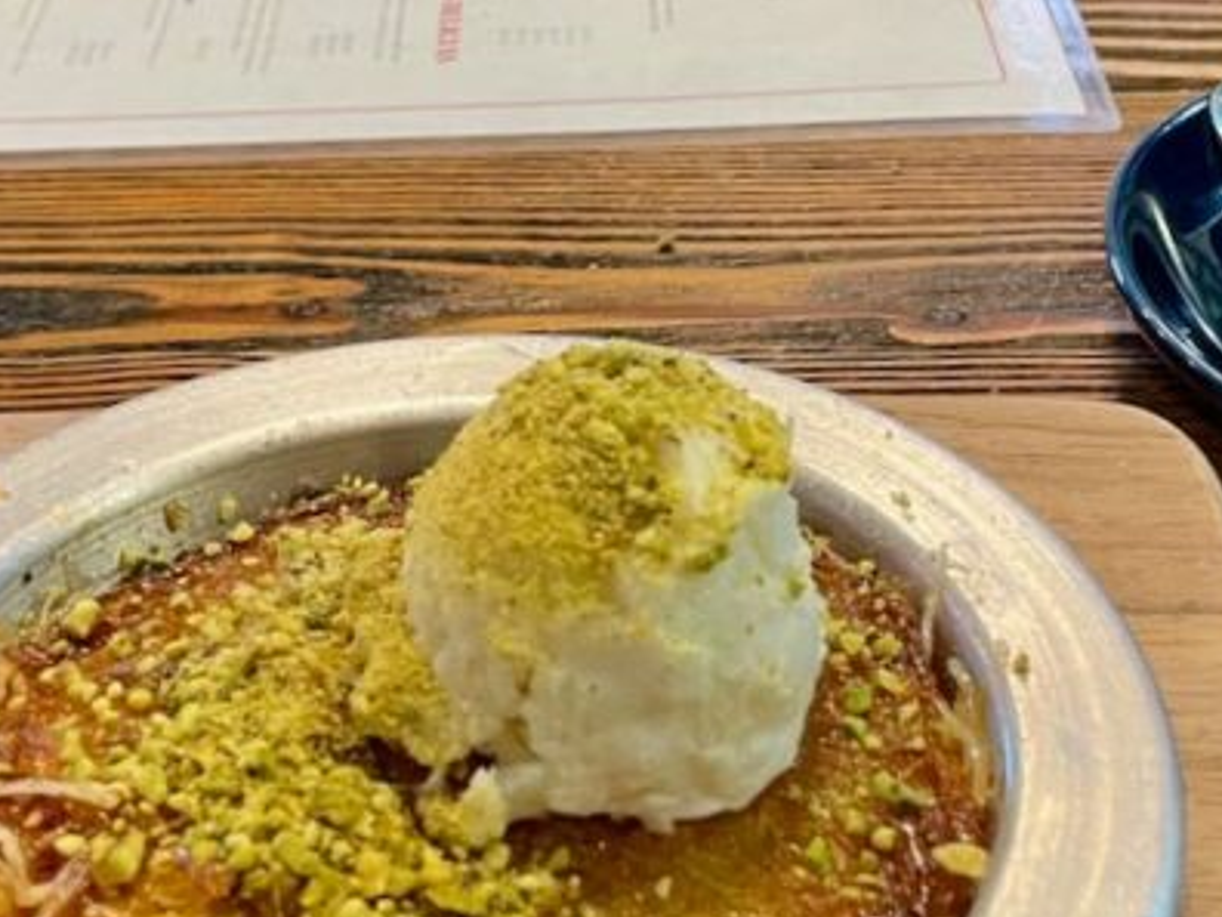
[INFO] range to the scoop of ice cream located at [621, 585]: 37.6cm.
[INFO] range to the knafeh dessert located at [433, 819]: 39.1cm.
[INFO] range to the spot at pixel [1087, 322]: 57.6cm.
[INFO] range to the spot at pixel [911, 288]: 58.7cm.
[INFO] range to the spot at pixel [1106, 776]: 39.7cm.
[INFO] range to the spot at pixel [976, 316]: 57.8cm.
